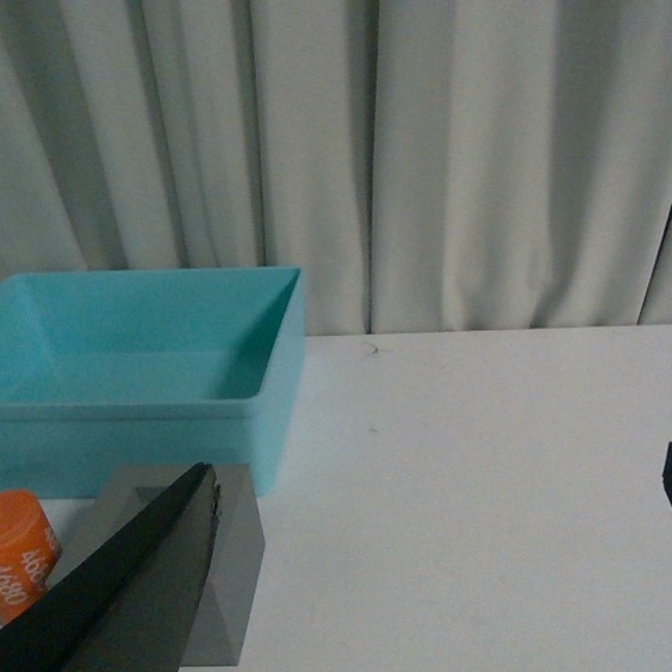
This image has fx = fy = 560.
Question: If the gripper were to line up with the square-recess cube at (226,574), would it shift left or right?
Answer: left

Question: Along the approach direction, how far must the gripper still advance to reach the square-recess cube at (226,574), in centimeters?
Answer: 12.9 cm

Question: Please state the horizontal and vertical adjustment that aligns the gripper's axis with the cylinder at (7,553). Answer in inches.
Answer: left by 8.7 in, down by 7.8 in

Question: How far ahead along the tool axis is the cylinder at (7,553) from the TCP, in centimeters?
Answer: 14.0 cm

